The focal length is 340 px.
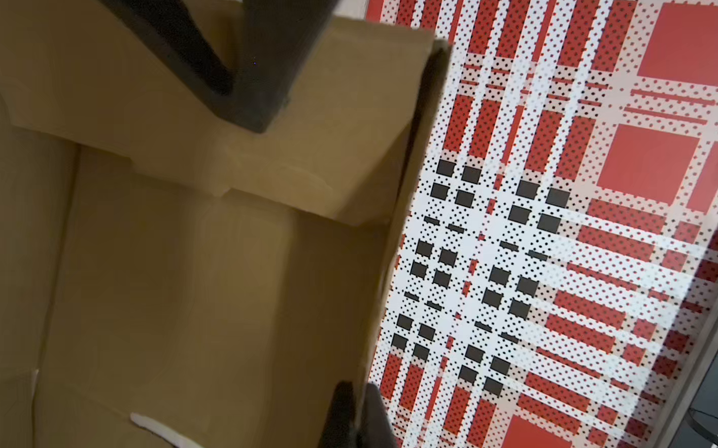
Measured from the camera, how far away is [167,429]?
144 millimetres

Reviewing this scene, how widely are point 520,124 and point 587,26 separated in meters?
0.11

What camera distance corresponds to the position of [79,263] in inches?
5.84

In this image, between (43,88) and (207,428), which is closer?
(43,88)

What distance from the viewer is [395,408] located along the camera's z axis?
53.3 centimetres

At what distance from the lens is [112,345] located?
0.482 ft

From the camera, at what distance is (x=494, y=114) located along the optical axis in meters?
0.43

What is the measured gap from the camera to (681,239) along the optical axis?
1.238ft

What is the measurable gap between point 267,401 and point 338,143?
100 mm

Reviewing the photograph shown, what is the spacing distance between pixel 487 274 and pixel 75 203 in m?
0.44

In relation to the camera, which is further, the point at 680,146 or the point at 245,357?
the point at 680,146

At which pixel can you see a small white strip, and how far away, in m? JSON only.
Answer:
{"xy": [168, 435], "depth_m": 0.144}

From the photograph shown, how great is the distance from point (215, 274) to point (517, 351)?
0.44m

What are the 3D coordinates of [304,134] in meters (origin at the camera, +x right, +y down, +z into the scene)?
(-0.014, -0.022, 0.089)

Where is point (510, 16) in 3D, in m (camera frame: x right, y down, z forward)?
(0.179, -0.231, 0.402)

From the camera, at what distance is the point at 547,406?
1.493 ft

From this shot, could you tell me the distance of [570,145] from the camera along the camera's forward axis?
40.2cm

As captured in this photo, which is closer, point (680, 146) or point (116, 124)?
point (116, 124)
